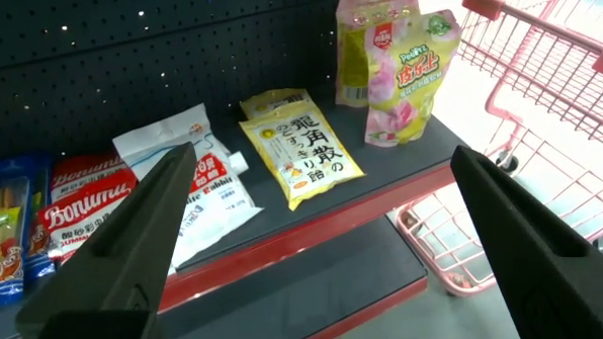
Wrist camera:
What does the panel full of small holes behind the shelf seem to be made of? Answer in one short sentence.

It looks like dark painted metal.

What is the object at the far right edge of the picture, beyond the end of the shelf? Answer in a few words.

A pink wire shopping cart

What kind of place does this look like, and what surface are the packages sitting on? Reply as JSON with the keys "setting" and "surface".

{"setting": "store or mock store aisle", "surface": "dark shelf with a red front edge"}

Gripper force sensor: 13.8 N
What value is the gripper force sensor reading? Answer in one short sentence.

The gripper force sensor reads 13.8 N.

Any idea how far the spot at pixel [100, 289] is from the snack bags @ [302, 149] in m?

About 0.466 m

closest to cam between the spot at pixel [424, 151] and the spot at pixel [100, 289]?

The spot at pixel [100, 289]

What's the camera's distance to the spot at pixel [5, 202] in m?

About 0.452 m

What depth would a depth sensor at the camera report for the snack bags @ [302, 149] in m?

About 0.530 m

